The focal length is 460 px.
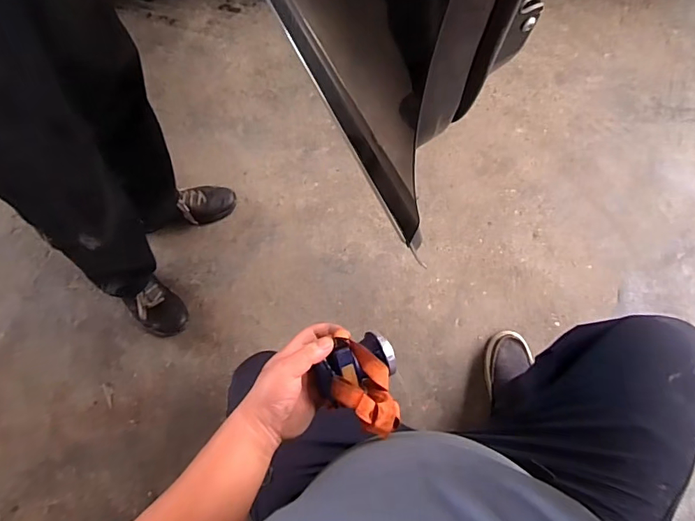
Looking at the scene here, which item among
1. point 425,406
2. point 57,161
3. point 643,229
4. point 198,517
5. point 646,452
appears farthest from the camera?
point 643,229

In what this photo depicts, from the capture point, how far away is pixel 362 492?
0.370 metres

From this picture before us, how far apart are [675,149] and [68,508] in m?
1.648

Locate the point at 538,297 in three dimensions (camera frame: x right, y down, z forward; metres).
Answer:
(0.445, 0.086, 1.071)

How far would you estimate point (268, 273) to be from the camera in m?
1.091

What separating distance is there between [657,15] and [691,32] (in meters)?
0.108

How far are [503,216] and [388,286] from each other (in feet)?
1.149

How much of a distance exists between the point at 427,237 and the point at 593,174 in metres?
0.482

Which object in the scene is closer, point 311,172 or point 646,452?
point 646,452

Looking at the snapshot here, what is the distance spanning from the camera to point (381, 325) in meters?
1.035

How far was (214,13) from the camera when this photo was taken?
54.32 inches

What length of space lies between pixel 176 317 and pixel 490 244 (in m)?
0.750

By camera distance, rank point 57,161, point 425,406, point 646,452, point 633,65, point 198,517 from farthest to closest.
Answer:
point 633,65 → point 425,406 → point 57,161 → point 646,452 → point 198,517

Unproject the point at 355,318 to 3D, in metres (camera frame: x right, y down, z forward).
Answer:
(0.019, 0.132, 1.041)

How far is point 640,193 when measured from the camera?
118.5 centimetres

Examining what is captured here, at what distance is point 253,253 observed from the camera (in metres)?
1.108

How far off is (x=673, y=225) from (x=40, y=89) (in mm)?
1325

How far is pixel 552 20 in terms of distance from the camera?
4.486 feet

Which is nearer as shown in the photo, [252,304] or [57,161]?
[57,161]

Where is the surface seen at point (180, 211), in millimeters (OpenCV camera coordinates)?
(-386, -114, 1064)

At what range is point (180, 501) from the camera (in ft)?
1.434

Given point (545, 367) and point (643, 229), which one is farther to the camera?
point (643, 229)

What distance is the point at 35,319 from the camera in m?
1.014
